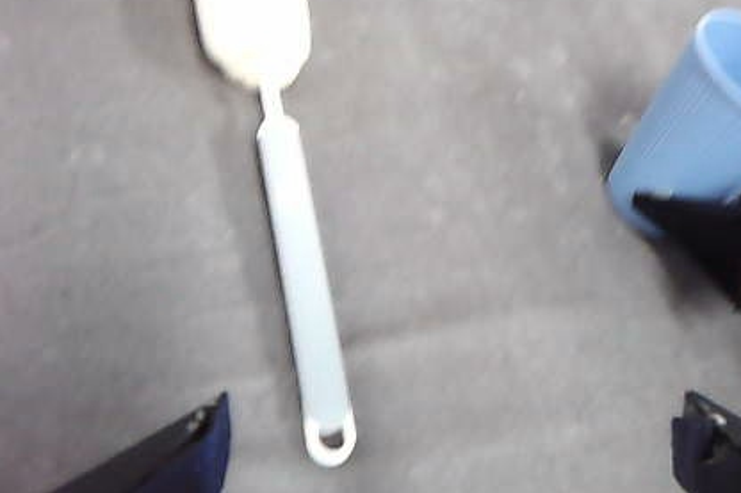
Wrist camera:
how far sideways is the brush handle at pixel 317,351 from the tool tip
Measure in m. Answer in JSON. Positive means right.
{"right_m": -0.056}

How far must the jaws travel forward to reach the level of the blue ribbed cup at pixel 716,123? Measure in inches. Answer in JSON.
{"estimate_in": 9.9}

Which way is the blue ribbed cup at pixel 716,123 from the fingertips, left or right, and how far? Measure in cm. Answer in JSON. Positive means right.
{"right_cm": 11.9}

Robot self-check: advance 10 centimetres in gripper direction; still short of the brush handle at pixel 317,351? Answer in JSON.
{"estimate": true}

